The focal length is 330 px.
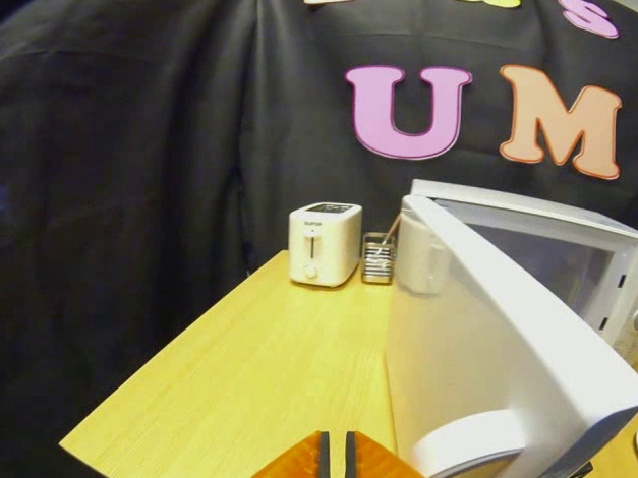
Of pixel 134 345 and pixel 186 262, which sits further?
pixel 186 262

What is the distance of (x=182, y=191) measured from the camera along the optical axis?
2.331 ft

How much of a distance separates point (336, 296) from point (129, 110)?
23.09 inches

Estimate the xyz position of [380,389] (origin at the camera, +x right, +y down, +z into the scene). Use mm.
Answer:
(74, 205, 350)

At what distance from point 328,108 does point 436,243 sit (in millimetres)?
698

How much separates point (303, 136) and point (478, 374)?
80.6 cm

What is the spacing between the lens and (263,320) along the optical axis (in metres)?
0.51

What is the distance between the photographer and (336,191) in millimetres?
843

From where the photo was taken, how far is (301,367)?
1.288ft

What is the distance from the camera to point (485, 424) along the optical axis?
0.284 feet

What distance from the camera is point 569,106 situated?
543 mm

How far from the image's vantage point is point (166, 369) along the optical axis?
0.37 m

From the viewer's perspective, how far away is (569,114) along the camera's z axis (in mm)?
549

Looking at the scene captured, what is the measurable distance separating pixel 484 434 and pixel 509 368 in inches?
1.15

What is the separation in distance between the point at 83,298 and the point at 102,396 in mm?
228

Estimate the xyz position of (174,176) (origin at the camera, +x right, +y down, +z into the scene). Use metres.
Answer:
(-0.320, -0.170, 0.670)

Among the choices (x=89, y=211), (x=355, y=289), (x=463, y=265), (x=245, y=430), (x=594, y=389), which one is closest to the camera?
(x=594, y=389)

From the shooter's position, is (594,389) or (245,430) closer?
(594,389)

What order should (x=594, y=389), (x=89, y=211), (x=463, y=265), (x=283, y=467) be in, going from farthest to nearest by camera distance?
1. (x=89, y=211)
2. (x=463, y=265)
3. (x=283, y=467)
4. (x=594, y=389)

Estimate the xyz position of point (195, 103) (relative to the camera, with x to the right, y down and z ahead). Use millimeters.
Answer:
(-288, -378, 674)

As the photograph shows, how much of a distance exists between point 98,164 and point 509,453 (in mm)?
653

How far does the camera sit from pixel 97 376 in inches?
18.30
